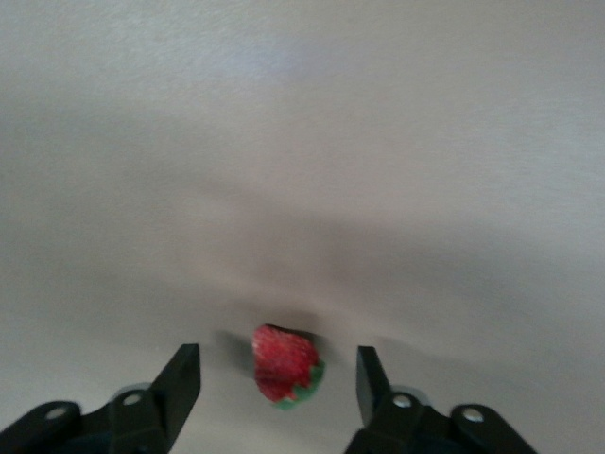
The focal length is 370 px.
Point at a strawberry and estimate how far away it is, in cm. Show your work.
Position in the image: (288, 366)
Edge pixels: (264, 325), (303, 400)
Apparent size = √((303 − 264)² + (400 − 325)²) = 85 px
Actual size ≈ 3.6 cm
Distance from the camera = focal length × actual size ÷ apparent size = 370 × 3.6 ÷ 85 = 15.7 cm
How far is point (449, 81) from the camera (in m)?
0.148
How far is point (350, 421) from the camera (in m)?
0.183
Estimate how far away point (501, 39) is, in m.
0.144
